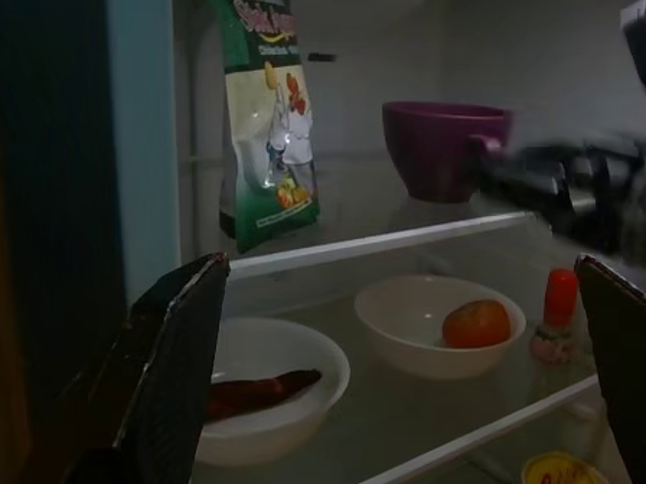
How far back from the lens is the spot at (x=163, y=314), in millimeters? Maybe 82 millimeters.
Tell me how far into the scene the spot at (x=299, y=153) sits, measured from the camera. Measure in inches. I'd estimate 13.6 inches.
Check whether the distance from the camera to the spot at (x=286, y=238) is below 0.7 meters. yep
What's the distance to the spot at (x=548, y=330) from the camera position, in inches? 19.6 inches from the camera.
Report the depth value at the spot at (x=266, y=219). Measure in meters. I'd say 0.322 meters.
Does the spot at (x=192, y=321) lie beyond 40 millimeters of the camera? yep
